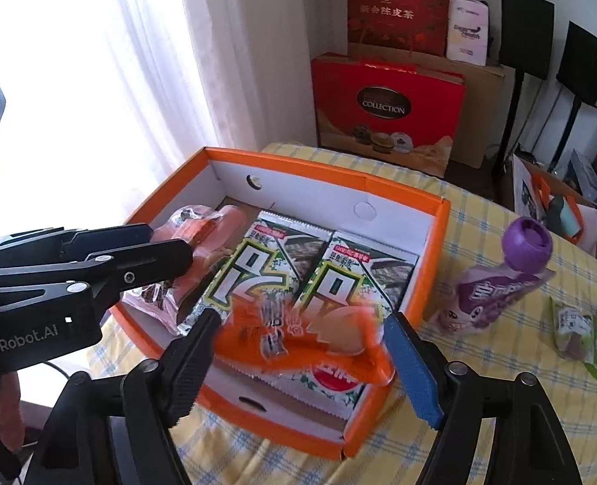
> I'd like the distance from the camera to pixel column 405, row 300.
7.2 inches.
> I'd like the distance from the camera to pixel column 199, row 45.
9.2 inches.
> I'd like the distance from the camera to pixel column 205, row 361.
3.5 inches.
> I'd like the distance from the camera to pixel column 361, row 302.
7.7 inches.
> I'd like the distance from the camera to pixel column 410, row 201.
7.3 inches.
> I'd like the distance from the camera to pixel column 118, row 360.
8.0 inches.
